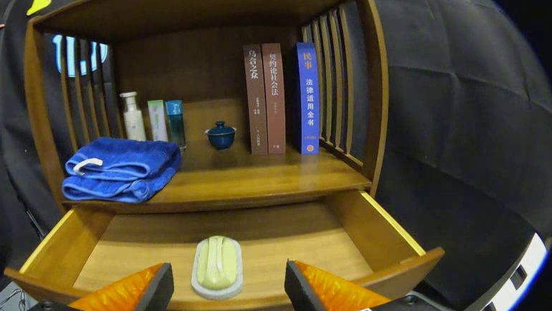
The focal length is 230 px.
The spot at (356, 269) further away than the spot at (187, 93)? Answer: No
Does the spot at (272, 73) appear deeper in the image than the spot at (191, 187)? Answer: Yes
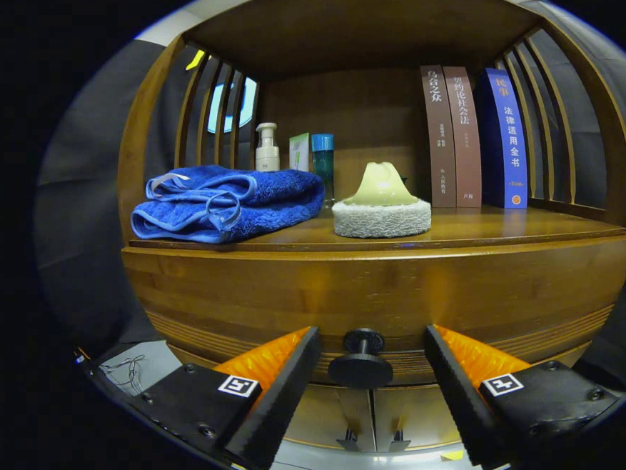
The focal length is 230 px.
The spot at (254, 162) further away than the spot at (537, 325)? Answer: Yes
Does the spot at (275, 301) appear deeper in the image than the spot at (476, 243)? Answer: Yes
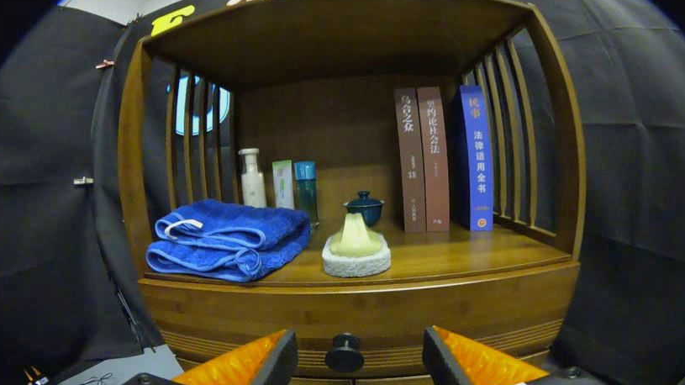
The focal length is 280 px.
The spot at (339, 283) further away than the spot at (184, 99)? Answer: No
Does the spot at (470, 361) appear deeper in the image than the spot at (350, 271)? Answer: No
